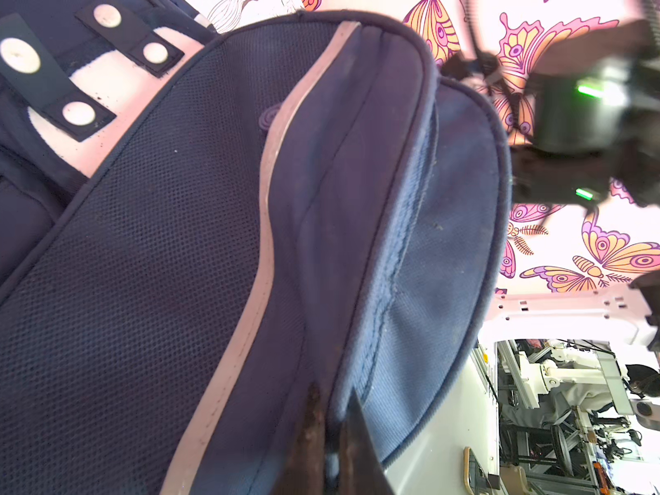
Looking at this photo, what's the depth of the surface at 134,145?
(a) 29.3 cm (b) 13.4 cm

b

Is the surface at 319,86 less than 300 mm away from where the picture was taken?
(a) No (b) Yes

b

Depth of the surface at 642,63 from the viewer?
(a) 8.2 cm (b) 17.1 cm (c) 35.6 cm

b

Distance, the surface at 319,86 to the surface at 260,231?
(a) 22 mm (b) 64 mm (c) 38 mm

b

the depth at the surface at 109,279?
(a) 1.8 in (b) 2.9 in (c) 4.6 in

c

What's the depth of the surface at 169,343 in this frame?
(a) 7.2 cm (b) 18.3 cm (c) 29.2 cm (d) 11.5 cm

d

